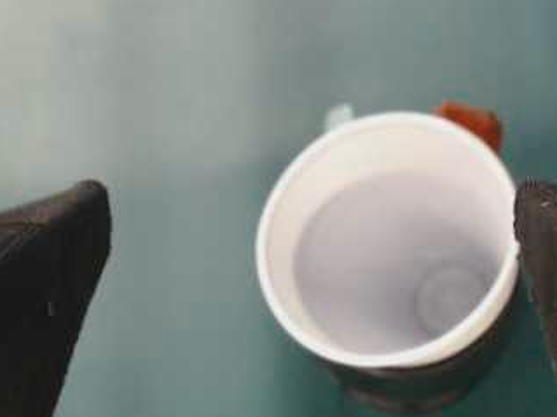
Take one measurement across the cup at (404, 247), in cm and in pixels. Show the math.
Actual size ≈ 7.9 cm
Opposite edges: (312, 352), (492, 148)
Size in the image = √((492 − 312)² + (352 − 148)²) = 272 px
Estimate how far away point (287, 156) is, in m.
0.434
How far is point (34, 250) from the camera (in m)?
0.097
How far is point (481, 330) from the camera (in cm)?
31.6
